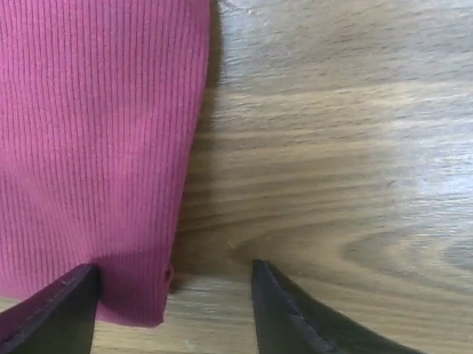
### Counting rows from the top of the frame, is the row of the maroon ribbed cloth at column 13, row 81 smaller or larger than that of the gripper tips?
The row number is smaller for the maroon ribbed cloth at column 13, row 81.

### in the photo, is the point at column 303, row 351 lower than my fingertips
Yep.

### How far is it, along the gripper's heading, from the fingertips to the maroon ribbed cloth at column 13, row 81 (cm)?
4 cm in the pointing direction.

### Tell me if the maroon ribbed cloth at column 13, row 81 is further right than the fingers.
Nope.

